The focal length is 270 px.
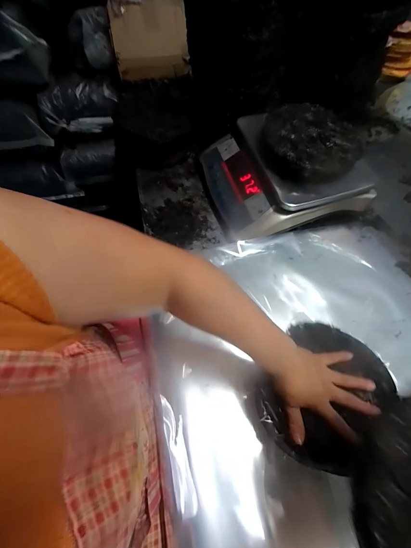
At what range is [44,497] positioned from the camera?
0.182 m

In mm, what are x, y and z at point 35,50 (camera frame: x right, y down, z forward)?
(-496, -652, 779)

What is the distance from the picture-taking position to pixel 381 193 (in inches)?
26.50

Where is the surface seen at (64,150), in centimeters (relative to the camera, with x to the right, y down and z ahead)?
(-53.2, -46.5, 100.9)

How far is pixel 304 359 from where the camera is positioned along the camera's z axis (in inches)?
14.80

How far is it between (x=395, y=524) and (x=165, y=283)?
0.274 metres

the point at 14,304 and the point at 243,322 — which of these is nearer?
the point at 14,304

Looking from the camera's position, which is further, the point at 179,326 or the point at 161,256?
the point at 179,326

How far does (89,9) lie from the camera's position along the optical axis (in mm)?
776

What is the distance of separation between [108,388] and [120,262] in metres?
0.116

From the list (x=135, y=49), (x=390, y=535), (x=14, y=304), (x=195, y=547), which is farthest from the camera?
(x=135, y=49)

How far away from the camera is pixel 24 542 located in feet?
0.547

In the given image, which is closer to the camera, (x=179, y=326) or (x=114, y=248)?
(x=114, y=248)

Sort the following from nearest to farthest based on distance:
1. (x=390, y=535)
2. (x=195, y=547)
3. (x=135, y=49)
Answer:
(x=390, y=535) < (x=195, y=547) < (x=135, y=49)

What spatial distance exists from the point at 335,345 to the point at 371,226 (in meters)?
0.342

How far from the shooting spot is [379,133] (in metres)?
0.795

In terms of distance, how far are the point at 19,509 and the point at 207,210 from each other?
22.11 inches

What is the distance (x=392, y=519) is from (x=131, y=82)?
1182 millimetres

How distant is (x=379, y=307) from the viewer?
494 mm

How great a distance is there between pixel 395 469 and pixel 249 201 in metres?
0.485

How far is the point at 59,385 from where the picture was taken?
0.192 meters

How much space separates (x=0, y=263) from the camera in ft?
0.484

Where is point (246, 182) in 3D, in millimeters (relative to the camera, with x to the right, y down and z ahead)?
(91, -202, 592)
